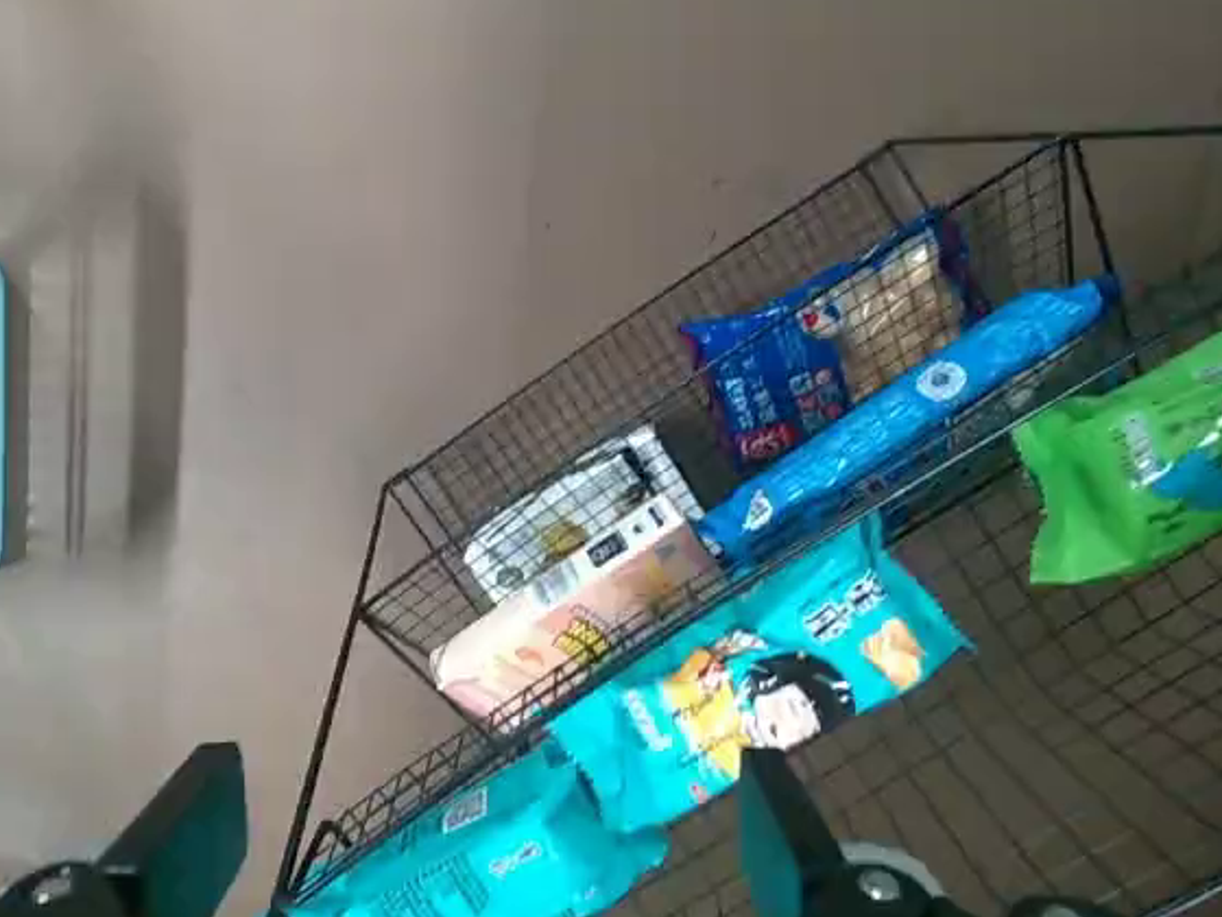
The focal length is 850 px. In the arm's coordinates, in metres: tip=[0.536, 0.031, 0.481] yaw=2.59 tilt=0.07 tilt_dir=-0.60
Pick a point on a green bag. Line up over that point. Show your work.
Green bag: pixel (1133, 466)
Going straight down, the gripper lands at: (577, 467)
Offset right in the image ~ 0.161 m
Offset up in the image ~ 0.044 m
Image right, in the arm's axes = (cos(yaw), sin(yaw)) = (cos(2.59), sin(2.59)) = (-0.852, 0.524)
Image up, in the arm's axes = (-sin(yaw), cos(yaw)) = (-0.524, -0.852)
Move = offset right * image right + offset up * image up = 0.161 * (-0.852, 0.524) + 0.044 * (-0.524, -0.852) = (-0.160, 0.047) m
Goal = tip + move = (0.536, 0.031) + (-0.160, 0.047) = (0.376, 0.078) m
Distance to move = sqrt((-0.160)**2 + 0.047**2) = 0.167 m
Already lined up (within 0.02 m)? 0.167 >= 0.02, so no
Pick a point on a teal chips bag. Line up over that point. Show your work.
Teal chips bag: pixel (760, 684)
Going straight down, the gripper lands at: (577, 467)
Offset right in the image ~ 0.064 m
Offset up in the image ~ -0.020 m
Image right, in the arm's axes = (cos(yaw), sin(yaw)) = (cos(2.59), sin(2.59)) = (-0.852, 0.524)
Image up, in the arm's axes = (-sin(yaw), cos(yaw)) = (-0.524, -0.852)
Move = offset right * image right + offset up * image up = 0.064 * (-0.852, 0.524) + (-0.020) * (-0.524, -0.852) = (-0.044, 0.051) m
Goal = tip + move = (0.536, 0.031) + (-0.044, 0.051) = (0.492, 0.082) m
Distance to move = sqrt((-0.044)**2 + 0.051**2) = 0.067 m
Already lined up (within 0.02 m)? 0.067 >= 0.02, so no
